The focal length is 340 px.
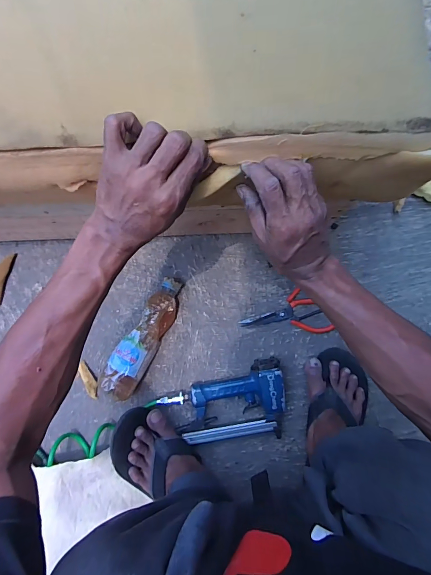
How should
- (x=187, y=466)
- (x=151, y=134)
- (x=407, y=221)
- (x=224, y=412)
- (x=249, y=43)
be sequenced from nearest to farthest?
1. (x=151, y=134)
2. (x=249, y=43)
3. (x=187, y=466)
4. (x=224, y=412)
5. (x=407, y=221)

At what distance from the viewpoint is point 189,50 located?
1.063 feet

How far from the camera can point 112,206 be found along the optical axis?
33.0 cm

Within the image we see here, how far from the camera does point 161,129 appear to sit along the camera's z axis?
299mm

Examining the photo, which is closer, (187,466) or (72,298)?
(72,298)

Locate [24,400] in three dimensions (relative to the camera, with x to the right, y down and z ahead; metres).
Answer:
(-0.172, 0.102, 0.304)

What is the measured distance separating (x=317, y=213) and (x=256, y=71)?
0.152 metres

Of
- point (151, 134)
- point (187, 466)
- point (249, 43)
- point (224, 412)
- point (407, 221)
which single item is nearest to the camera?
point (151, 134)

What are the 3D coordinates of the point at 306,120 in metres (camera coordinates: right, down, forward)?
(0.091, -0.167, 0.337)

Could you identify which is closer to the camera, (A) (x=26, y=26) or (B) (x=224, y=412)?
(A) (x=26, y=26)

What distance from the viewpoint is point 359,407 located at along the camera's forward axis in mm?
632

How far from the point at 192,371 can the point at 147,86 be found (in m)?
0.482

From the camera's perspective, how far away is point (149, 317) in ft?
1.953

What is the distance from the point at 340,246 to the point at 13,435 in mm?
629

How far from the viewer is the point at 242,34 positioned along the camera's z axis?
0.325 meters

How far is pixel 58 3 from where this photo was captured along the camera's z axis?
31.1 centimetres

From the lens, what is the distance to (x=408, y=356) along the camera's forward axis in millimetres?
352

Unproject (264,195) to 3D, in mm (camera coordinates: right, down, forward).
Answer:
(49, -93, 340)

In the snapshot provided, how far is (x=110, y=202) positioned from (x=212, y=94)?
14.6 centimetres

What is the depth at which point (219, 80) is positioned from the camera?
32.9cm

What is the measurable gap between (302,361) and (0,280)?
1.941 feet

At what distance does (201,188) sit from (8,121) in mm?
194

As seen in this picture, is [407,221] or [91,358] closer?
[91,358]
